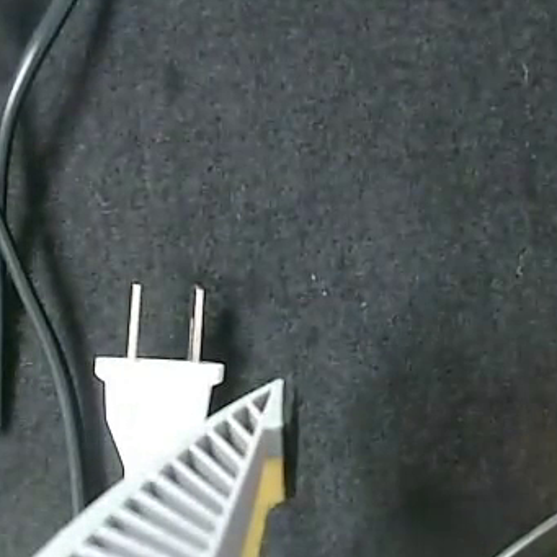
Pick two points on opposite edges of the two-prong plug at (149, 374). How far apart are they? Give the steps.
True size ≈ 1.9 cm
Opposite edges: (103, 386), (201, 361)
Size in pixels = √((201 - 103)² + (386 - 361)²) = 101 px
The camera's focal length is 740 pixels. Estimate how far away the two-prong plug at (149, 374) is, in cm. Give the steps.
Distance = focal length · true size / size in pixels = 740 · 1.9 / 101 = 13.9 cm
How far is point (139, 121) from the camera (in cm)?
17.3
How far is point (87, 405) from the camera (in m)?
0.16
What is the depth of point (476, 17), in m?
0.16
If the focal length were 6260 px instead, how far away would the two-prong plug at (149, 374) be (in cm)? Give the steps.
Distance = focal length · true size / size in pixels = 6260 · 1.9 / 101 = 117.8 cm
